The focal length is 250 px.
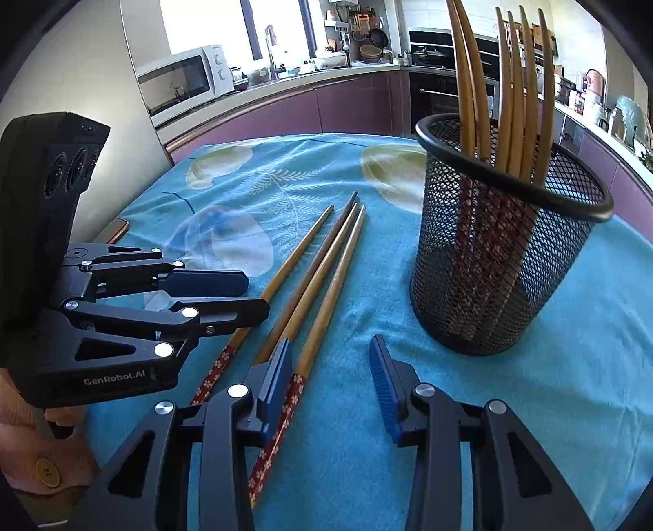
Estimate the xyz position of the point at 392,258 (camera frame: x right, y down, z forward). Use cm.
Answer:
(4.3, -1.6, 16.4)

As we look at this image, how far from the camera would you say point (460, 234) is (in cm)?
8.1

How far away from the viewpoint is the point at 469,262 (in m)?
0.084

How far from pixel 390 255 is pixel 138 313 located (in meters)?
0.151

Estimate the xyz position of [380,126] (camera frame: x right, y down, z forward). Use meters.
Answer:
(0.397, -1.188, 1.616)

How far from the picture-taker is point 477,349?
11.0cm

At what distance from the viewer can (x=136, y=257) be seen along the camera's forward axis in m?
0.126

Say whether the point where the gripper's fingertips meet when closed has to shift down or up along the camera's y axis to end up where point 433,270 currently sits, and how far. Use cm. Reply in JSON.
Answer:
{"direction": "up", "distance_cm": 4.2}

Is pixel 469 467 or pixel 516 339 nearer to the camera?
pixel 469 467

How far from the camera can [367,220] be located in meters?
0.194

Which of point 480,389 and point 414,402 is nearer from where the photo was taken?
point 414,402

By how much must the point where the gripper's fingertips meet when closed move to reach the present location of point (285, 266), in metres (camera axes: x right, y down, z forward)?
(-0.030, -0.047, 0.039)

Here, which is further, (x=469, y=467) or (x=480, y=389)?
(x=480, y=389)

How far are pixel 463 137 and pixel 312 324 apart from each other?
0.416 feet

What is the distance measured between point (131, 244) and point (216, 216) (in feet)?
0.438

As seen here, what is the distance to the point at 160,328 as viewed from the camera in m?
0.083

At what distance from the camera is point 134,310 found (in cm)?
8.3

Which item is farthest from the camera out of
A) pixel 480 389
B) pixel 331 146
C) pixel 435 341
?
pixel 331 146

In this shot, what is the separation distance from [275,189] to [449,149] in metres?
0.216

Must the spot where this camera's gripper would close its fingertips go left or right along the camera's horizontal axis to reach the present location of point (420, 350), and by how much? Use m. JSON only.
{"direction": "right", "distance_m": 0.046}

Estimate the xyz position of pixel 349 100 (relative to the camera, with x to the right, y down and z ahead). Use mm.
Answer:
(118, -1015, 1123)

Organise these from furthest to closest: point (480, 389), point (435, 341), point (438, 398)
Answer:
1. point (435, 341)
2. point (480, 389)
3. point (438, 398)

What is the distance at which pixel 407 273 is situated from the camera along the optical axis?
0.506ft

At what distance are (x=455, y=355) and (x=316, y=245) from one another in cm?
12.1

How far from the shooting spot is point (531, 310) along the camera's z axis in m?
0.084

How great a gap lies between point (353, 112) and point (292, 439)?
1542 mm

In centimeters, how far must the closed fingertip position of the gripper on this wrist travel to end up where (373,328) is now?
2.7
